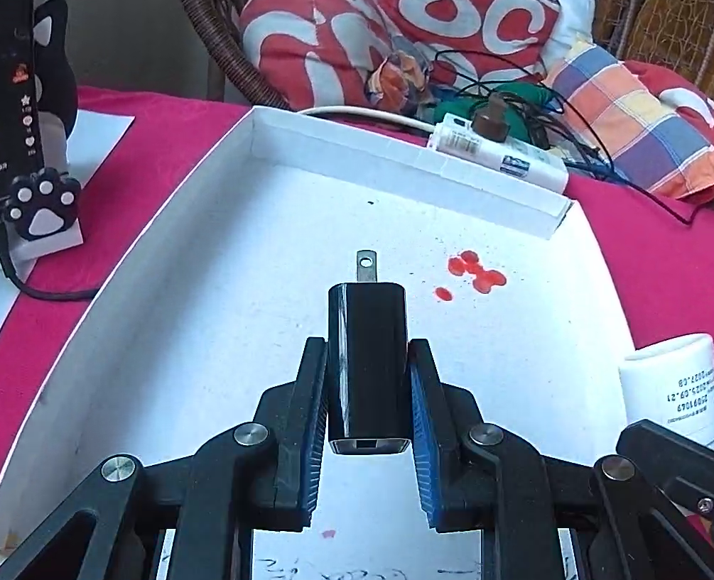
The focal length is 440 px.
How much distance separates the camera from the spot at 663,1, in meters?
=> 0.590 metres
Estimate the true distance between the spot at 197,348 and the spot at 345,361. Give it in meters.
=> 0.116 metres
Where along the depth axis is the spot at 345,361, counting from the camera, in meters?
=> 0.105 metres
